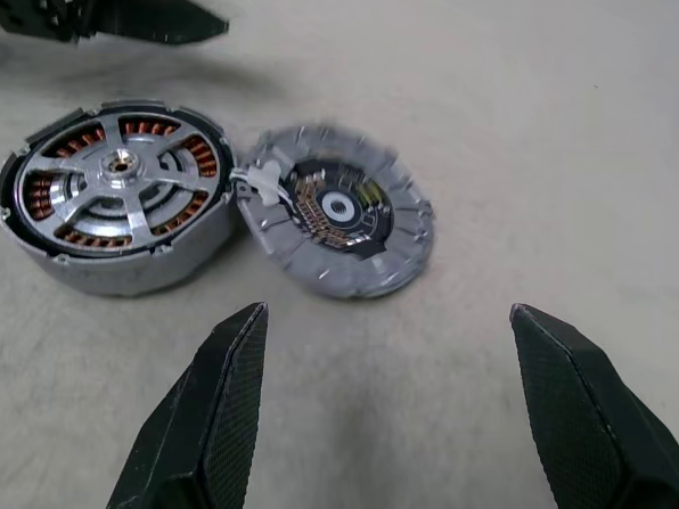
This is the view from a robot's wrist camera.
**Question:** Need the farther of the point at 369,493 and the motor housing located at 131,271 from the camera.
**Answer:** motor housing located at 131,271

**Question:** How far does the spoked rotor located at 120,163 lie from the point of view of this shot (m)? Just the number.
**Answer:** 0.182

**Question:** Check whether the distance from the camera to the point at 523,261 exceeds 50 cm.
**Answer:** no

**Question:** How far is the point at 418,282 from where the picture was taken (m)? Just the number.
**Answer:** 0.190

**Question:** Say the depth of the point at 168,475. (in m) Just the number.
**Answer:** 0.061

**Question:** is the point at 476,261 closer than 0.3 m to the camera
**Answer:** yes

